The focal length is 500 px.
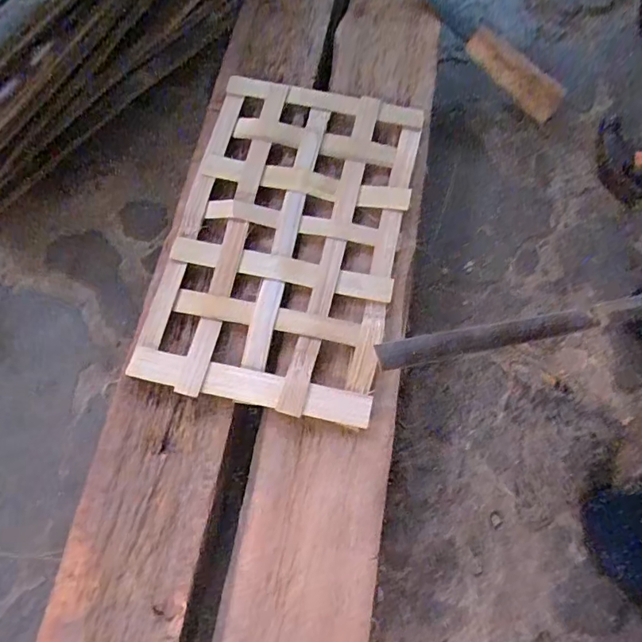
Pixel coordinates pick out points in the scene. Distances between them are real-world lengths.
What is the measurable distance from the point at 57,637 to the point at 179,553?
0.354 feet

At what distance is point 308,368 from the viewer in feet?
1.464

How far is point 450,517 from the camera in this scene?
469mm

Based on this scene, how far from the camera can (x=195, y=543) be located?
0.414m

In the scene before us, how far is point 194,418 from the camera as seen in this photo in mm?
446

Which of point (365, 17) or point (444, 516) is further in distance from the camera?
point (365, 17)

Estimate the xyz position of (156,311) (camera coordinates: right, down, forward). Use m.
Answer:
(-0.157, -0.009, 0.473)

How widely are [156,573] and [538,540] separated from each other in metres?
0.341

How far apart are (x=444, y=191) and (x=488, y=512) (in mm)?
334

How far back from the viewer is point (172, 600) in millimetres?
397

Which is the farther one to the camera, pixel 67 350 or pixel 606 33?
pixel 606 33

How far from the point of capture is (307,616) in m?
0.389

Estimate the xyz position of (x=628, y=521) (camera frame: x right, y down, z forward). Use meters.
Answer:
(0.290, 0.189, 0.467)

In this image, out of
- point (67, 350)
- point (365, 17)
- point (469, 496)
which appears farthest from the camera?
point (365, 17)

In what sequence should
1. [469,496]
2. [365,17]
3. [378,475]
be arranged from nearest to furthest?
1. [378,475]
2. [469,496]
3. [365,17]

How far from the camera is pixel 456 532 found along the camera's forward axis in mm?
465

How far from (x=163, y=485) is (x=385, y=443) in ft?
0.646

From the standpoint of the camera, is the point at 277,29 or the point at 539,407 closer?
the point at 539,407

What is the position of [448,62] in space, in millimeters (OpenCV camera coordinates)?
(147, -297, 570)

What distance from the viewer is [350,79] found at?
0.565 m

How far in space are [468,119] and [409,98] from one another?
0.253ft

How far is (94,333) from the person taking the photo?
20.83 inches

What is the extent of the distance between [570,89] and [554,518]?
50.2 centimetres
